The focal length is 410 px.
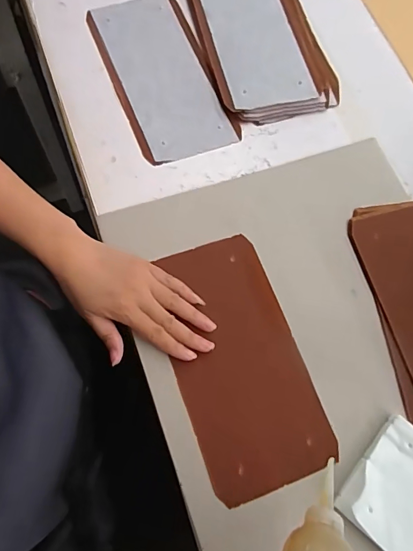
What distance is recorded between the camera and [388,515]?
386 mm

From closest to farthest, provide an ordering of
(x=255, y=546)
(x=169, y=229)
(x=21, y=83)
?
(x=255, y=546) < (x=169, y=229) < (x=21, y=83)

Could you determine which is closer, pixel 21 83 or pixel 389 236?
pixel 389 236

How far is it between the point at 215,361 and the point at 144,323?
8.3cm

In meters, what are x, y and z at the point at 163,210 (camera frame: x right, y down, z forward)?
(-0.050, -0.075, 0.471)

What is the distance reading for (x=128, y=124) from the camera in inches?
19.60

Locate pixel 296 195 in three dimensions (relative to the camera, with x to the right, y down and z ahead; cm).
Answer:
(10.4, -9.4, 49.2)

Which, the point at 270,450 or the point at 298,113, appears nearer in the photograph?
the point at 270,450

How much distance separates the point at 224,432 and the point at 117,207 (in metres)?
0.266

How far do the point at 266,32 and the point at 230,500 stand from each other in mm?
564

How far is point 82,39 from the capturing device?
20.88 inches

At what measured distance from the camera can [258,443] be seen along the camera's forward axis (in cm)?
40.3

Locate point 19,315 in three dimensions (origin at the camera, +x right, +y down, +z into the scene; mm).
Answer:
(-174, 37, 374)

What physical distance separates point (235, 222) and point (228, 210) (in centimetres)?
1.7

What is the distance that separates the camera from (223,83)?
0.527 meters

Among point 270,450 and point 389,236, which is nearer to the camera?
point 270,450

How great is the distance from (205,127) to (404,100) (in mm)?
274

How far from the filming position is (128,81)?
0.515m

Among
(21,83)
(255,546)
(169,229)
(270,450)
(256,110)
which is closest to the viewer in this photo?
(255,546)

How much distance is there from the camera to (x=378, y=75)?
0.568 metres

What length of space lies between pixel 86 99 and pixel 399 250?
411 mm

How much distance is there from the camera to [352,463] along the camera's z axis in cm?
41.5

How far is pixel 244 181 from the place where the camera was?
495 millimetres
